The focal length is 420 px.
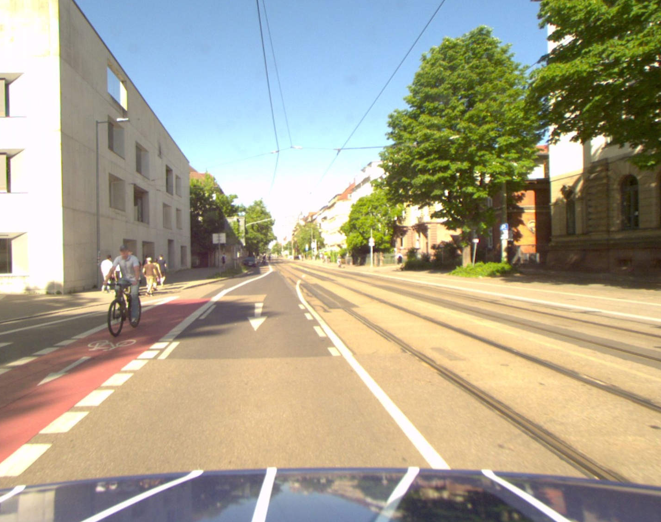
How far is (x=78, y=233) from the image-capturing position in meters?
18.0

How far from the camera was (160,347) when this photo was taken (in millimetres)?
7433

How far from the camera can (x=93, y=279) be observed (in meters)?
19.6

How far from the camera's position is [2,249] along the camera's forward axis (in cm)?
1994

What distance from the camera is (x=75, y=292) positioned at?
17.5m

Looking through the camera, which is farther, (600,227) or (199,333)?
(600,227)

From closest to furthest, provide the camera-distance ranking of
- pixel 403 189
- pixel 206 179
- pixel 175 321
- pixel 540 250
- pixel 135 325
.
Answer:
1. pixel 135 325
2. pixel 175 321
3. pixel 403 189
4. pixel 540 250
5. pixel 206 179

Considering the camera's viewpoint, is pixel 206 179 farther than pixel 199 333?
Yes

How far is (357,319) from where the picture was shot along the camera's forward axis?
1061cm

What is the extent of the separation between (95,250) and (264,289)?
8938 mm

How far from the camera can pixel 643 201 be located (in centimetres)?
2379

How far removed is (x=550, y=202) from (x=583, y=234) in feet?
32.3

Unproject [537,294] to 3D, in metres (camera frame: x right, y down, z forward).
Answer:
(7.27, 1.19, 16.47)

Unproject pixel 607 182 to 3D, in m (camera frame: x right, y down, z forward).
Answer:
(15.04, -4.38, 25.85)

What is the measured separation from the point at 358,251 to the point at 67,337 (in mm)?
53586

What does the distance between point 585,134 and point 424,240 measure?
34404 millimetres

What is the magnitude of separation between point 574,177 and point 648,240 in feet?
24.6

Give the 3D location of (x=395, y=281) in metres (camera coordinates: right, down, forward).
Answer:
(3.21, 1.10, 23.12)

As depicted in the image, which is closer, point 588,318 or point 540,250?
point 588,318

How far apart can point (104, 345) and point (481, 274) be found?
23.7 meters

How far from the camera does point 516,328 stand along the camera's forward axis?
934 cm

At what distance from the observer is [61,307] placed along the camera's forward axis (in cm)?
1379

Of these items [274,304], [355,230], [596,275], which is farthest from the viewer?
[355,230]
